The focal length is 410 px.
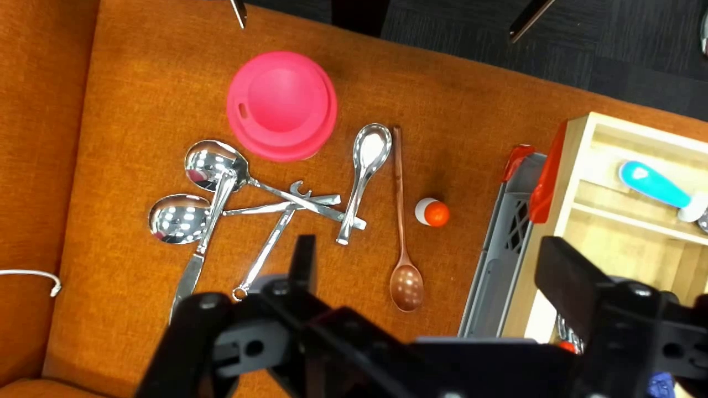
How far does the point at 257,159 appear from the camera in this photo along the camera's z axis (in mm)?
516

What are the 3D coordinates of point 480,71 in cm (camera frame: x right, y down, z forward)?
(16.5, -16.9, 52.9)

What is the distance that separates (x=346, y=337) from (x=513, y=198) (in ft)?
1.505

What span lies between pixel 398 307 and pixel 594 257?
23.4cm

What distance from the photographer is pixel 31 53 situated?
0.450 m

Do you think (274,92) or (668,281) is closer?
(274,92)

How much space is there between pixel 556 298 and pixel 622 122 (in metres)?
0.298

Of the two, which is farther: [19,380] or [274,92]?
[19,380]

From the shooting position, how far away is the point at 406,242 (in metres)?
0.525

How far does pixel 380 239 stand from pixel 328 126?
0.708 ft

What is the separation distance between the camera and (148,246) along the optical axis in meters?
0.521

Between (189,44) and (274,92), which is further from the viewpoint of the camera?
(189,44)

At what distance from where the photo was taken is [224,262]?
1.699 feet

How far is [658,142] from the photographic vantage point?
37.4 centimetres

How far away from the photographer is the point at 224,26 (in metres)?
0.514

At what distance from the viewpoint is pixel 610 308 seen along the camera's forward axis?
0.100m

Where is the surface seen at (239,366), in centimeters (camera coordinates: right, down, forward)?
(-3.2, 4.6, 11.3)

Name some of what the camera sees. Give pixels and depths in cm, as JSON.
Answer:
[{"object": "table knife", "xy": [189, 276], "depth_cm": 51.8}, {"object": "brown wooden spoon", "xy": [407, 284], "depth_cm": 51.2}, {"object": "grey crate", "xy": [501, 271], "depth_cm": 48.6}, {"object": "orange cap", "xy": [433, 213], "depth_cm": 46.3}]
